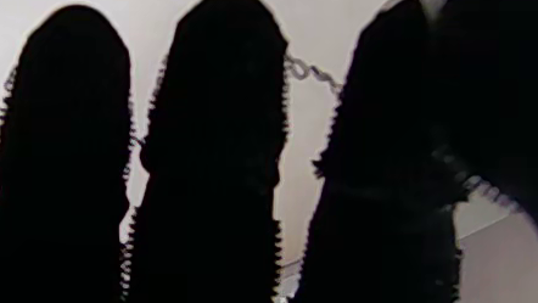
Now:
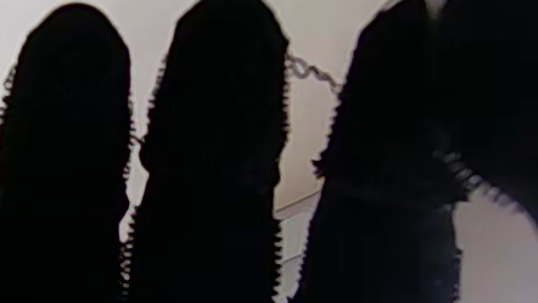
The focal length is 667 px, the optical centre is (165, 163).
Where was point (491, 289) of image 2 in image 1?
out of view
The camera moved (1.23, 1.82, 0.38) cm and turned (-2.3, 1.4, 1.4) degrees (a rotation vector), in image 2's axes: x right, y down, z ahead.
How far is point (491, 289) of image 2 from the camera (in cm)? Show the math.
Match in image 1: out of view, so can't triangulate
Depth ≈ 79.1 cm
